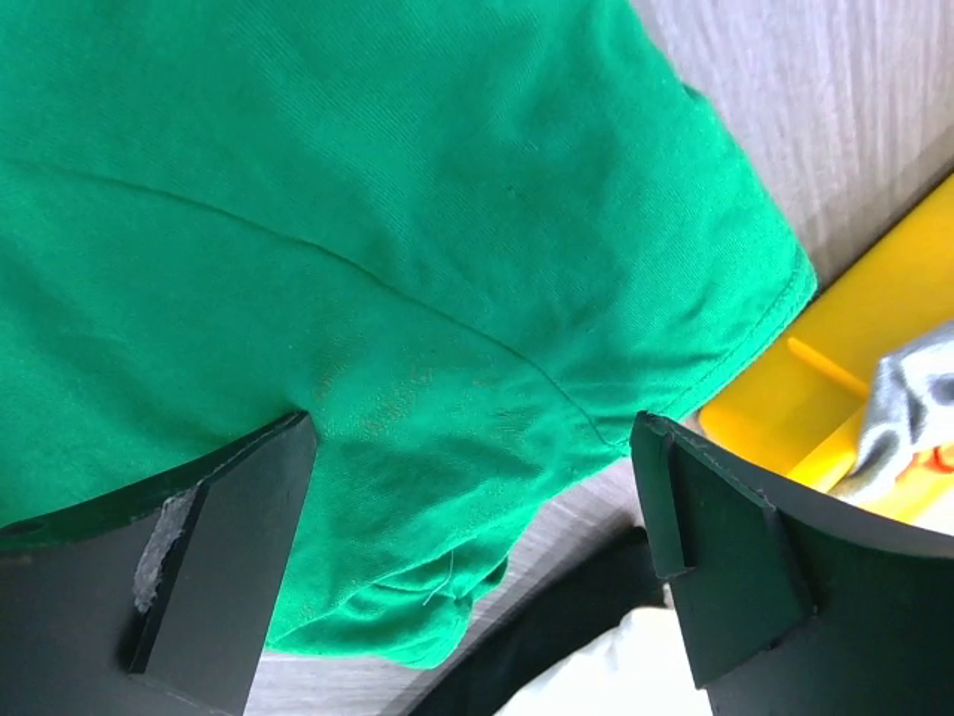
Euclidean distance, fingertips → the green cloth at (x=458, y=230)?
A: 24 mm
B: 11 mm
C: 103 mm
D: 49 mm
D: 49 mm
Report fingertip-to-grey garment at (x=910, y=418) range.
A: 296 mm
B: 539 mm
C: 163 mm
C: 163 mm
